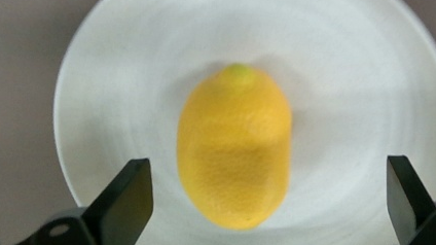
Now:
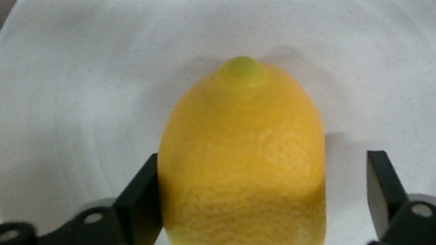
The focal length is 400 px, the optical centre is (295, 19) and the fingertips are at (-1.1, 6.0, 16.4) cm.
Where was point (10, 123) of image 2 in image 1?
[72, 109]
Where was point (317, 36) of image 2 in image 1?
[289, 47]
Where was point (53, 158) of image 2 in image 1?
[100, 135]
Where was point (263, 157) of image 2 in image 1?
[247, 130]
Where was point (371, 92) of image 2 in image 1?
[329, 87]
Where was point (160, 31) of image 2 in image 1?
[176, 44]
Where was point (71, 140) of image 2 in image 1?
[112, 122]
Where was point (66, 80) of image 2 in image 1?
[109, 80]
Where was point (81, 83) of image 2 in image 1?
[120, 82]
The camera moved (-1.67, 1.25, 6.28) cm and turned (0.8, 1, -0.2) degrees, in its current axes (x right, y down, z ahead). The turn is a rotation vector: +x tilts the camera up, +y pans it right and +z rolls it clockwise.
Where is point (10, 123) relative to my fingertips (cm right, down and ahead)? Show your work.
Same point in image 1: (72, 109)
Lens distortion: small
Without the rotation = (72, 109) rotated by (-0.8, -1, 0.2) degrees = (62, 115)
Disparity in x = 62 - 10 = 52 px
Pixels from centre = 62 - 295 = -233 px
Depth = (focal length * move right - pixels from centre * move ahead) / disparity = (400 * (-1.67) - (-233) * 6.28) / 52 = (-668 - (-1463.24)) / 52 = 795.24 / 52 = 15.3 cm
Right of the camera ≈ -11.1 cm
Down from the camera ≈ 4.0 cm
From the fingertips = (right, down, depth) - fingertips = (-11.1, 4.0, 15.3) - (-1.1, 6.0, 16.4) = (-10.0, -2.0, -1.1) cm
Between the fingers? no
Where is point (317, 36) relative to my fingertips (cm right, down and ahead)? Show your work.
Same point in image 1: (289, 47)
Lens distortion: small
Without the rotation = (289, 47) rotated by (-0.8, -1, 0.2) degrees = (282, 53)
Disparity in x = 282 - 317 = -35 px
Pixels from centre = 282 - 295 = -13 px
Depth = (focal length * move right - pixels from centre * move ahead) / disparity = (400 * (-1.67) - (-13) * 6.28) / (-35) = (-668 - (-81.64)) / (-35) = -586.36 / (-35) = 16.8 cm
Right of the camera = (x - centre x) * depth / focal length = (317 - 295) * 16.8 / 400 = 0.9 cm
Down from the camera = (y - centre y) * depth / focal length = (36 - 19) * 16.8 / 400 = 0.7 cm
From the fingertips = (right, down, depth) - fingertips = (0.9, 0.7, 16.8) - (-1.1, 6.0, 16.4) = (2.0, -5.3, 0.4) cm
Between the fingers? no
